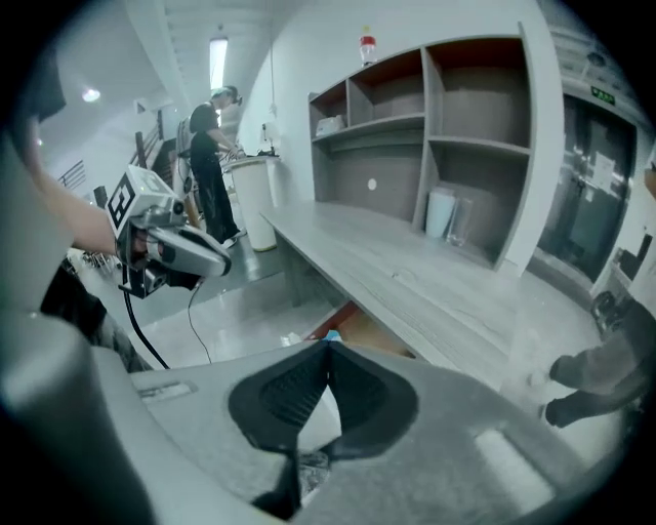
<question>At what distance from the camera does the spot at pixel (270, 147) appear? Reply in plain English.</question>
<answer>The camera depth at the spot at pixel (270, 147) is 1.250m.</answer>
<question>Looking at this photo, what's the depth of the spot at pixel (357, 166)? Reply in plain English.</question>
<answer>The spot at pixel (357, 166) has a depth from the camera of 0.683m.</answer>
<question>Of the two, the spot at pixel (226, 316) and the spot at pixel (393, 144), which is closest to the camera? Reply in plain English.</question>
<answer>Of the two, the spot at pixel (226, 316) and the spot at pixel (393, 144), the one nearest the camera is the spot at pixel (393, 144).</answer>
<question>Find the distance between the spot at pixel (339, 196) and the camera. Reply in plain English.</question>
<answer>The camera is separated from the spot at pixel (339, 196) by 0.868m.</answer>
